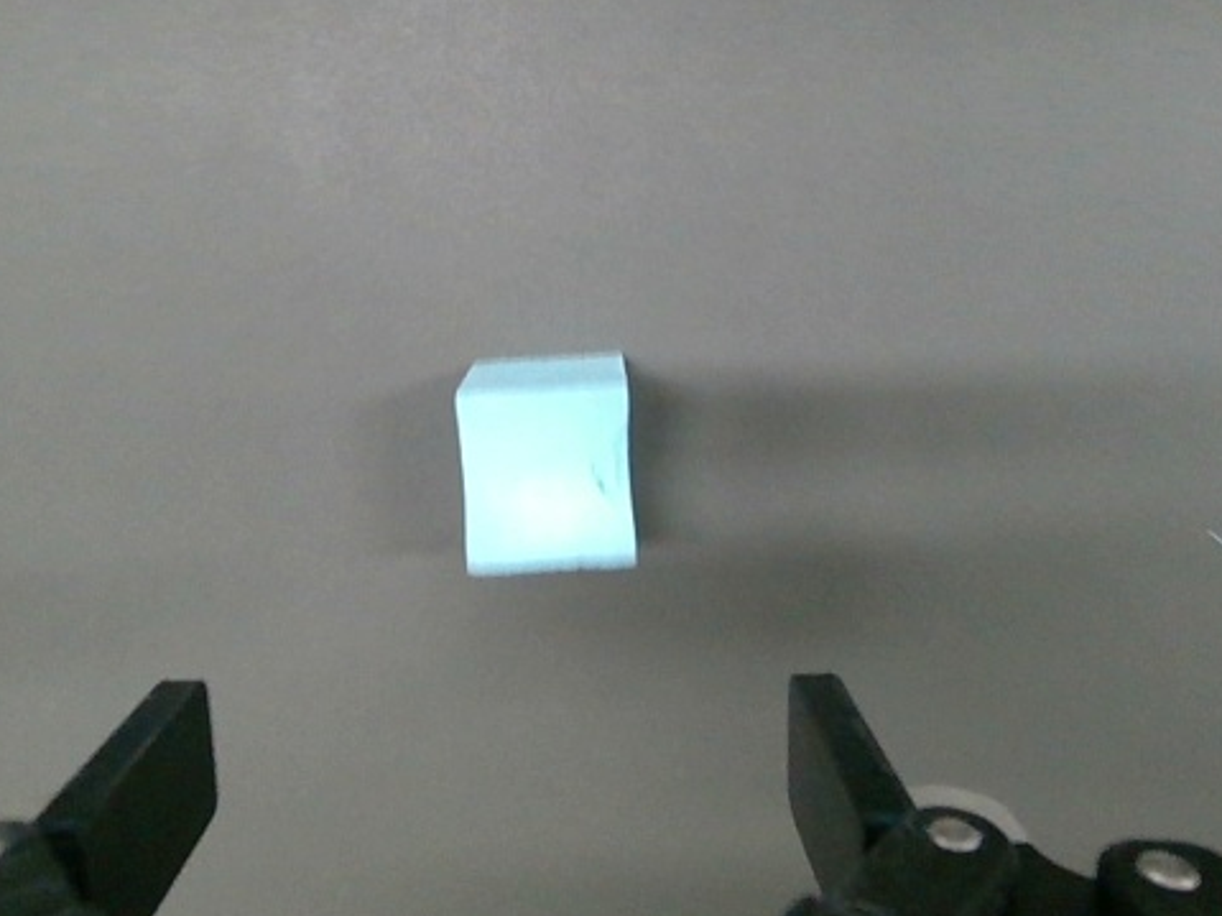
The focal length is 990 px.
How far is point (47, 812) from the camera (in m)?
0.115
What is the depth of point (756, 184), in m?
0.364
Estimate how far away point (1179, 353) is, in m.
0.369
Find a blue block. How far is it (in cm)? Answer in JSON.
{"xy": [539, 419], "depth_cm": 32.1}
